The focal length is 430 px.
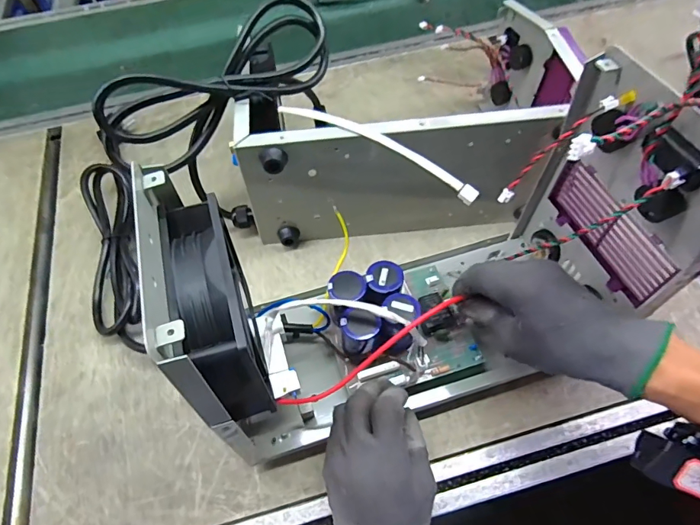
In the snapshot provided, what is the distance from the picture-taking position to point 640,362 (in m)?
0.294

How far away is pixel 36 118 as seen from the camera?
0.664 meters

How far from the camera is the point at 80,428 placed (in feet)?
1.310

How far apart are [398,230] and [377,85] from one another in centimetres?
30.3

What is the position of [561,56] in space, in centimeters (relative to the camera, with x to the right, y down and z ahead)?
(21.9, -21.3, 47.5)

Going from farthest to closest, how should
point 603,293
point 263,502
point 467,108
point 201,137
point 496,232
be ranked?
point 467,108 > point 496,232 > point 201,137 > point 603,293 > point 263,502

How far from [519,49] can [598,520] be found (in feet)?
3.512

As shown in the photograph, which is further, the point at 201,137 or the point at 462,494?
the point at 201,137

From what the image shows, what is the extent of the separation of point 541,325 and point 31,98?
33.14 inches

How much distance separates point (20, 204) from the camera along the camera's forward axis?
21.57 inches

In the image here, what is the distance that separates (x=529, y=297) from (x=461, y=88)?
18.61 inches

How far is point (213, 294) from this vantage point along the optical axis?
0.242 meters

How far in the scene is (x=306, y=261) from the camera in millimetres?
508

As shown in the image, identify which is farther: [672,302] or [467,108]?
[467,108]

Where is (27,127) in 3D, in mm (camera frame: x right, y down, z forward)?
(-499, -206, 648)

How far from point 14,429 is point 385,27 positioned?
817mm

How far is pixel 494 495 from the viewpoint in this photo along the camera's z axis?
1.203ft

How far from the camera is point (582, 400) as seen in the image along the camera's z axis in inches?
16.34

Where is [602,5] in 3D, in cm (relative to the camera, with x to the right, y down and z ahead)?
(45.0, -45.8, 82.9)

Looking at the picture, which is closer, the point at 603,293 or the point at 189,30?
the point at 603,293

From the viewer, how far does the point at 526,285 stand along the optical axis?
320mm

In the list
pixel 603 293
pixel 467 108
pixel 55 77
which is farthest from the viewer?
pixel 55 77

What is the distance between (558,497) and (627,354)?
1001 millimetres
